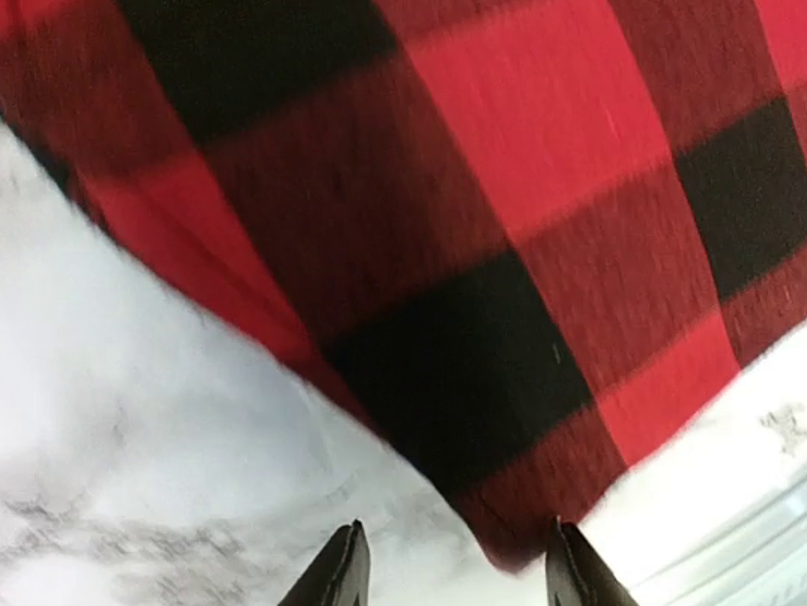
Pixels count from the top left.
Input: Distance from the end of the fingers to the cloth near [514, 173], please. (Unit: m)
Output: 0.074
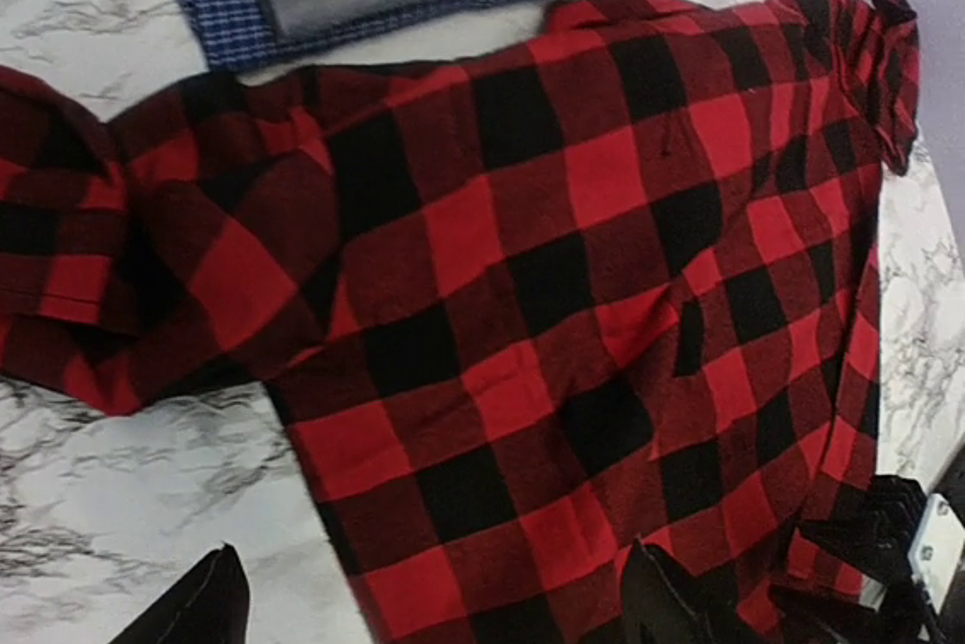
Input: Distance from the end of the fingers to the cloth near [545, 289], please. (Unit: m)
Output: 0.188
